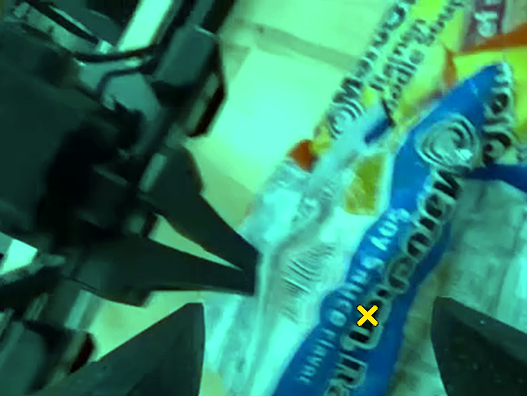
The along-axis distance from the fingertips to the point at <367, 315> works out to 3.4 cm.
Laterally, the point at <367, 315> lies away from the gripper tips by 1.9 cm right.
